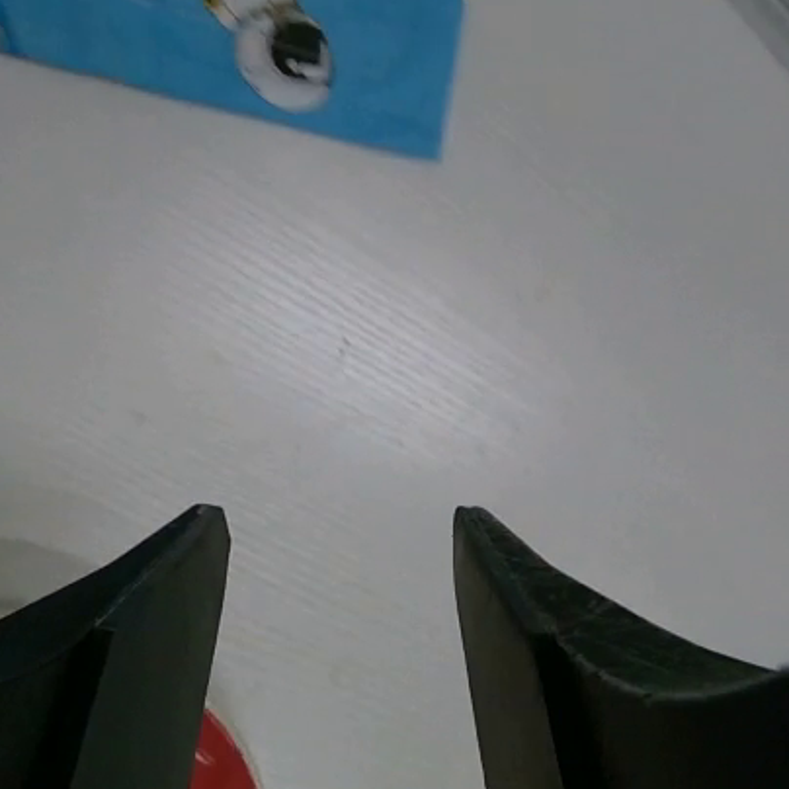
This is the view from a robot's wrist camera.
### How far are the tips of the gripper jaws from the placemat located at (186,18)?
Roughly 0.196m.

